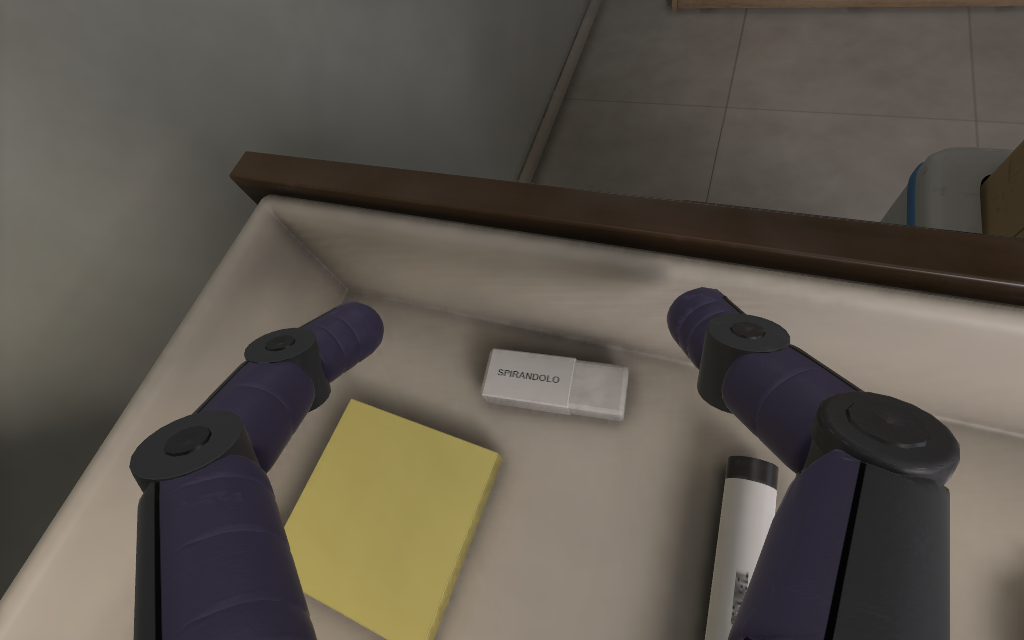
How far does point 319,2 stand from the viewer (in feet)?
1.991

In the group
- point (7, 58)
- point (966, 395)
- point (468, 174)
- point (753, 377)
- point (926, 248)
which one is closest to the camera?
point (753, 377)

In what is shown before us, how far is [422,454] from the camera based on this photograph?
8.07 inches

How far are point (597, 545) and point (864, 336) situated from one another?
0.385 feet

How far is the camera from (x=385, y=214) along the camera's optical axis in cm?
19.2

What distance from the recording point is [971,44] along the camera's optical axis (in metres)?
1.348

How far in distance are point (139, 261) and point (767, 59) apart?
1.698 m

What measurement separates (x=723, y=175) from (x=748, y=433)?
1.304 metres

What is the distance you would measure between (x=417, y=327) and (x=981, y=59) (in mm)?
1854

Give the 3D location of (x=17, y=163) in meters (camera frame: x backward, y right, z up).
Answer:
(-0.372, -0.381, 0.121)

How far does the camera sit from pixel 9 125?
1.193 feet

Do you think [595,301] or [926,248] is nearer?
[926,248]

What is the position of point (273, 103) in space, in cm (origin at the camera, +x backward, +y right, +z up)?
(-57.4, -28.4, 25.7)

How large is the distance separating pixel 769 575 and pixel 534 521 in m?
0.143

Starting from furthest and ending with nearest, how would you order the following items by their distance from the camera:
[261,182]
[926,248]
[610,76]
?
[610,76] > [261,182] > [926,248]

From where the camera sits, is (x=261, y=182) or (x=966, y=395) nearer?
(x=966, y=395)

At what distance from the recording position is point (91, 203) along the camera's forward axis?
16.62 inches

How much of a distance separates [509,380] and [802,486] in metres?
0.145

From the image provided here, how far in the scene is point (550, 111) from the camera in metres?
1.489

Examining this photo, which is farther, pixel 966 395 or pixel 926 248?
pixel 966 395

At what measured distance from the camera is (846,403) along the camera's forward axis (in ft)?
0.274

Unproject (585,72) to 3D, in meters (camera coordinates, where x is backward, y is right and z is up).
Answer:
(-1.620, 0.247, 0.831)

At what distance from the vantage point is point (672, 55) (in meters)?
1.572
